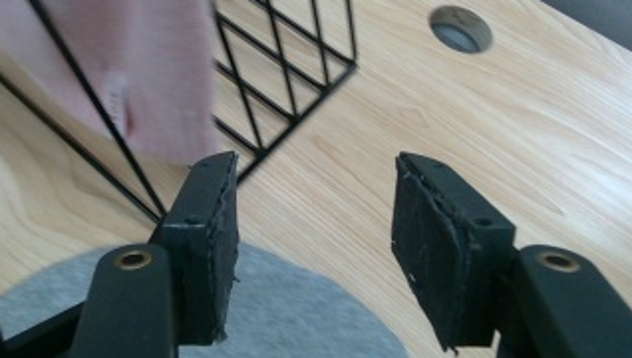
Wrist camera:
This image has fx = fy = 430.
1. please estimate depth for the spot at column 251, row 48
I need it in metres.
0.271
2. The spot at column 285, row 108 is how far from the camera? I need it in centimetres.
25.6
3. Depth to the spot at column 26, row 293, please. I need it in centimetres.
17.3
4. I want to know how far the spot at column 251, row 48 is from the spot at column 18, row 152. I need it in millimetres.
145
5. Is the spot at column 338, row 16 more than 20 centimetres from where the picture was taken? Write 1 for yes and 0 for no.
1
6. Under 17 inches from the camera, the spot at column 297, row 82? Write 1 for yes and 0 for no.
1
